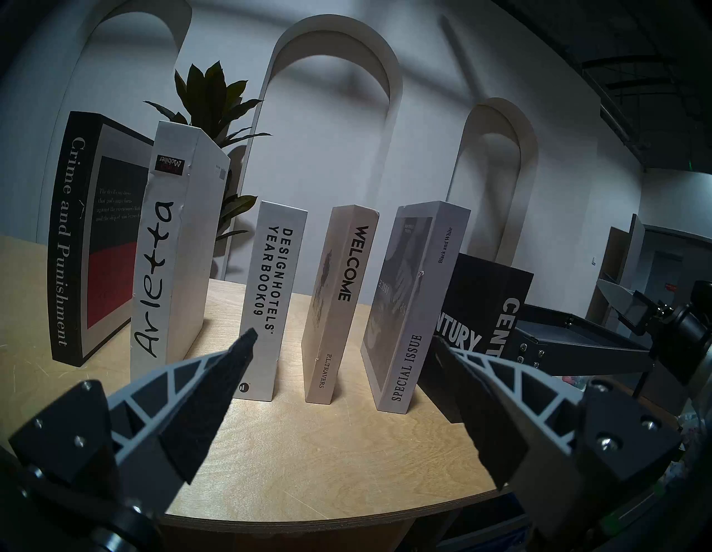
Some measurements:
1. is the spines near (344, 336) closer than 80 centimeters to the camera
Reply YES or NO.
YES.
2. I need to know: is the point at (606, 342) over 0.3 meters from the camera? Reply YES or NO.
YES.
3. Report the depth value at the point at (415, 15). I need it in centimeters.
145.5 centimeters.
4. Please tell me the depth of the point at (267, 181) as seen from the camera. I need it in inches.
64.6 inches.
